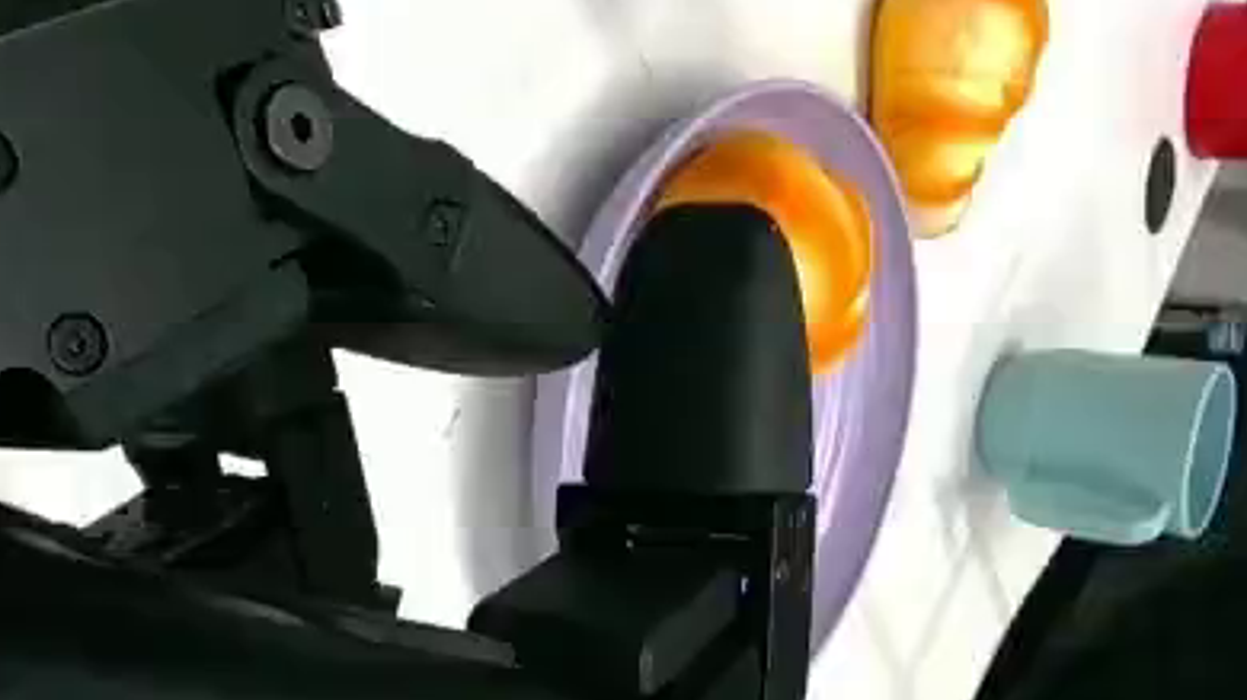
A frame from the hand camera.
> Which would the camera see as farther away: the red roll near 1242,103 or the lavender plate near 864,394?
The red roll sits farther back.
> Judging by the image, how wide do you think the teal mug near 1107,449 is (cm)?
About 11.0 cm, judging by the image.
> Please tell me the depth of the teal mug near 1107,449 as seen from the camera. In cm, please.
Somewhere near 53.4 cm.
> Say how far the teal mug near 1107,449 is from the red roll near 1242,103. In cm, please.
That's roughly 31.7 cm.
